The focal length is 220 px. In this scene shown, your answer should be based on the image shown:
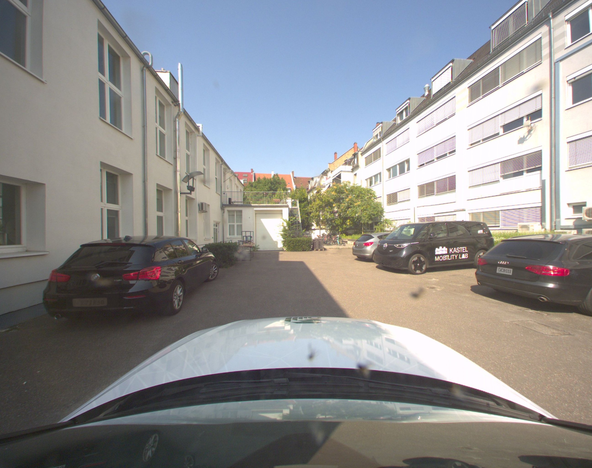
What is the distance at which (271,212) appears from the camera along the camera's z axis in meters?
20.1

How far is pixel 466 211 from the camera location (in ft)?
54.4

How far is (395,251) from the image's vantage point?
26.7 ft

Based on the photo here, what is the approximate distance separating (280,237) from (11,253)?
16.3 meters

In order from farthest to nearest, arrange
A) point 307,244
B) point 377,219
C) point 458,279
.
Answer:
point 377,219, point 307,244, point 458,279

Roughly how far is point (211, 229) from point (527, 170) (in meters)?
20.3

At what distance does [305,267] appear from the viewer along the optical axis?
30.8 feet

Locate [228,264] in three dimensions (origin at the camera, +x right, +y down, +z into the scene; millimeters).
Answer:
(-3084, 1363, 9548)

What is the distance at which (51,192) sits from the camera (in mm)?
4869

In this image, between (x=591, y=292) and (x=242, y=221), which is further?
(x=242, y=221)

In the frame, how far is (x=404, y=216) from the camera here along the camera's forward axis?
23.6m

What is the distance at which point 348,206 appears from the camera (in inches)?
1041

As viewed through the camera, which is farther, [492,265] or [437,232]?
[437,232]

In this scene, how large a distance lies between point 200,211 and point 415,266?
39.5ft

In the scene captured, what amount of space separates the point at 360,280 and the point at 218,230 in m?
14.7

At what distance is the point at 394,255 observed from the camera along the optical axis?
8025mm

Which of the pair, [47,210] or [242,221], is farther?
[242,221]

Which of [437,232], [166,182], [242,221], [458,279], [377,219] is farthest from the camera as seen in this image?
[377,219]

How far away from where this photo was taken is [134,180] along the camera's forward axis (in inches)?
301

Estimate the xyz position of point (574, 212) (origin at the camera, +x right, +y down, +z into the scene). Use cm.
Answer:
(1375, -102, 1112)

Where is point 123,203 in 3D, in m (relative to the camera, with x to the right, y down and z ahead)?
(-6.01, -0.97, 7.52)

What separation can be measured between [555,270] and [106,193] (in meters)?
11.3

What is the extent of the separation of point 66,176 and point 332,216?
22.7m
